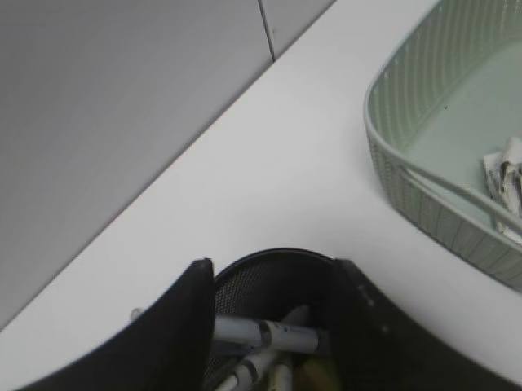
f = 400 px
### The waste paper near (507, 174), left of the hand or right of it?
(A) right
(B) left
(A) right

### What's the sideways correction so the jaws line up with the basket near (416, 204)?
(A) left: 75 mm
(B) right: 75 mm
(B) right: 75 mm

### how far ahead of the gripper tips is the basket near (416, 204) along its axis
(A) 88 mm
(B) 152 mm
(A) 88 mm

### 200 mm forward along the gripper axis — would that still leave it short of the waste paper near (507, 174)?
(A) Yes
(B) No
(B) No

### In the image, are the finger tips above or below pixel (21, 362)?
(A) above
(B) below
(A) above

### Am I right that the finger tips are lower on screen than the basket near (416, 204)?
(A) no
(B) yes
(B) yes

